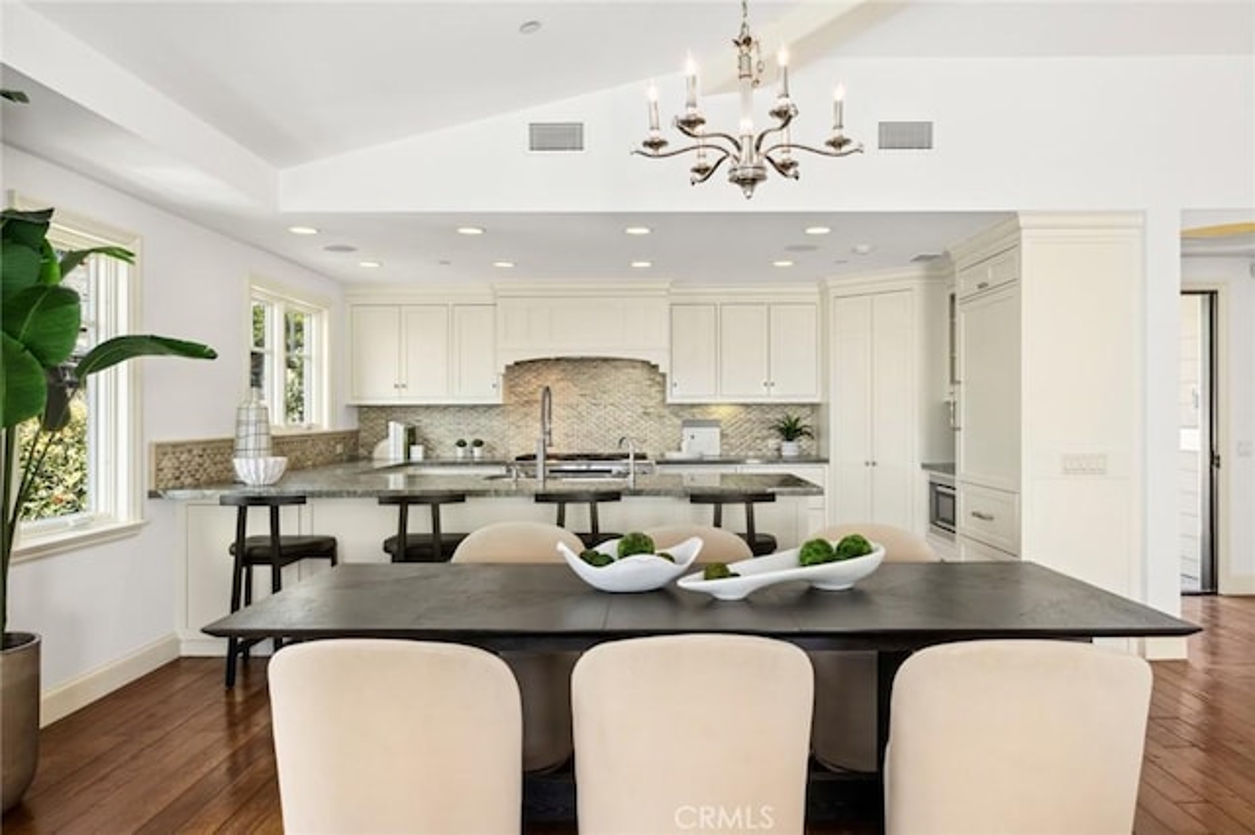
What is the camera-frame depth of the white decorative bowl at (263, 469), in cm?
427.3
